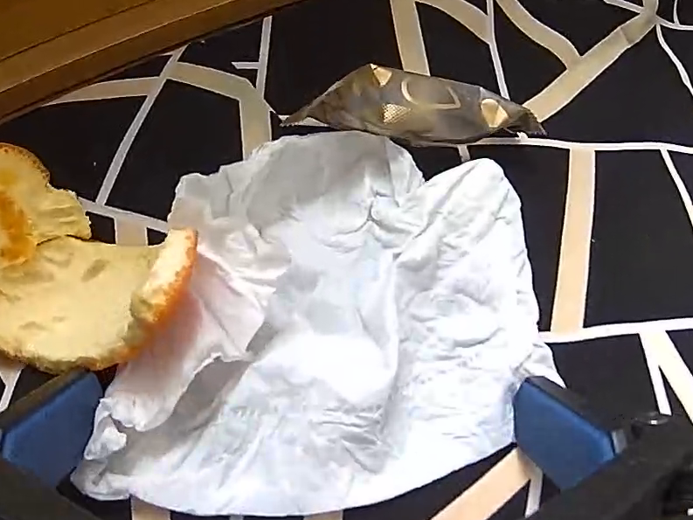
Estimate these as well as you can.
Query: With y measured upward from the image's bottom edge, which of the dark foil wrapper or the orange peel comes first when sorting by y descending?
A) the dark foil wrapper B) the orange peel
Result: A)
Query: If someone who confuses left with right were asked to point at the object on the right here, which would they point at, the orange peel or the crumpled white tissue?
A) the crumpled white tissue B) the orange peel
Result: B)
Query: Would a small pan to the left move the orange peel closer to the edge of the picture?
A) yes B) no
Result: B)
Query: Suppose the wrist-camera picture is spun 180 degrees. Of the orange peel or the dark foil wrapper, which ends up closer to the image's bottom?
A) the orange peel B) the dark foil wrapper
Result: B)
